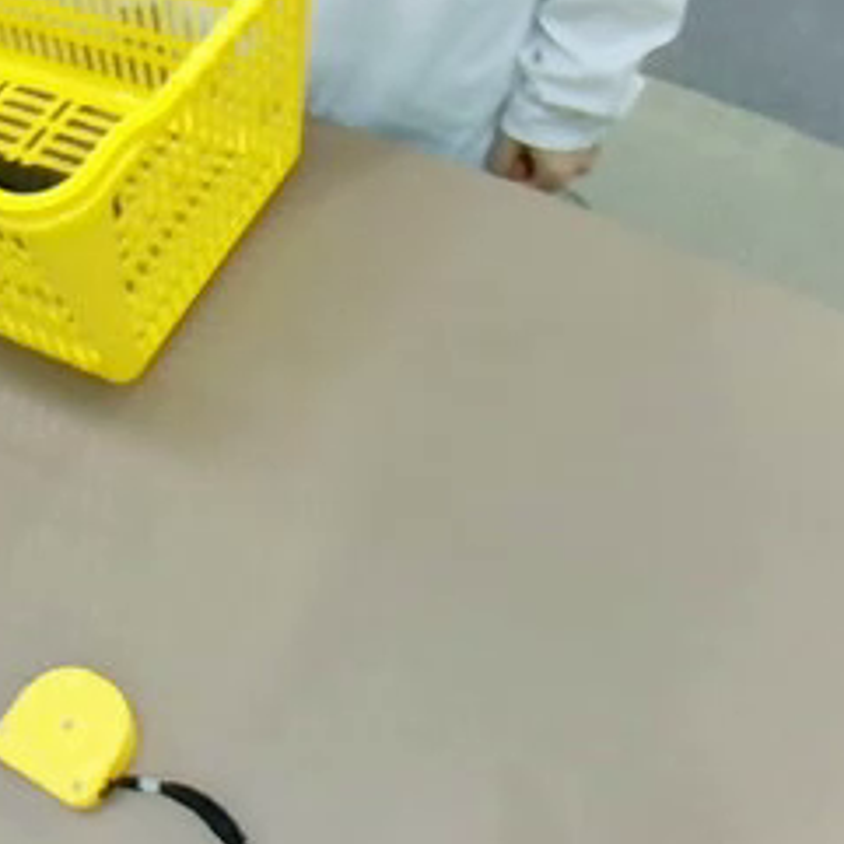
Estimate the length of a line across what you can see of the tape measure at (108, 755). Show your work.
Real size ≈ 12.1 cm
Opposite edges: (15, 698), (239, 836)
Apparent size = √((239 - 15)² + (836 - 698)²) = 263 px
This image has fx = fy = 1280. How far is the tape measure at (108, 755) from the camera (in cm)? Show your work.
Distance from the camera = focal length × real size / apparent size = 1280 × 12.1 / 263 = 58.9 cm
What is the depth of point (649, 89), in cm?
196.5
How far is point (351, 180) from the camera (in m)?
0.73
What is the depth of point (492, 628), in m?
0.59
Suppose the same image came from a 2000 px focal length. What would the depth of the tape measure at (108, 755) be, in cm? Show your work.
Distance from the camera = focal length × real size / apparent size = 2000 × 12.1 / 263 = 92.0 cm
